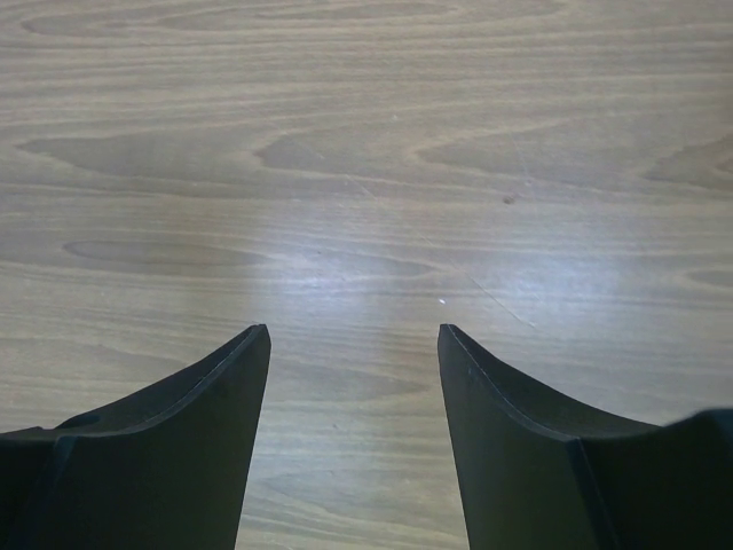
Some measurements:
Point (84, 17) and point (526, 187) differ in depth, and the closer of them is point (526, 187).
As the crow flies, point (345, 433) to point (84, 17) is 35.3 cm.
The distance separating point (112, 69) and point (526, 187) is roughly 30.1 cm.
In the real scene, point (347, 115) and point (50, 350) are separated by 26.5 cm, point to point.
The estimated depth of point (345, 433) from the camera is 28.0 cm.
The distance from the camera to point (301, 197) is 29.4 cm.
The distance between the lens and point (112, 69) is 32.2 cm.
